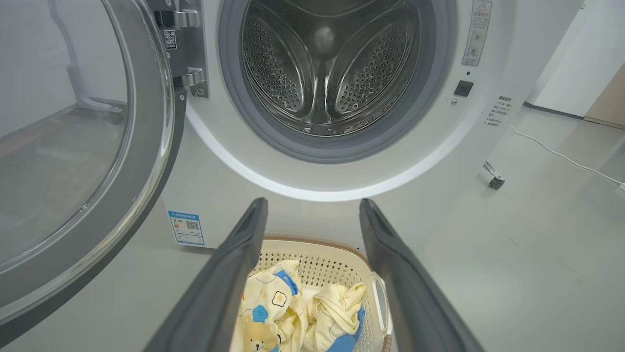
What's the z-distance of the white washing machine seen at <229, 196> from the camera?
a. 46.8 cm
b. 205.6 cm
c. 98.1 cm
a
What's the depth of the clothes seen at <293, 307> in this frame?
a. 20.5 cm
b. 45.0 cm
b
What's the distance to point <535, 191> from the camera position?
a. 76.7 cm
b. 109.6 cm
b
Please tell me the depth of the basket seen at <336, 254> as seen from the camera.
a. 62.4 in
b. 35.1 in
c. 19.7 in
c
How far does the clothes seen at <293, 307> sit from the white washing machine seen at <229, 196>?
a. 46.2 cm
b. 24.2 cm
b
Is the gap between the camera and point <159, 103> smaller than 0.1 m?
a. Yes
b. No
b
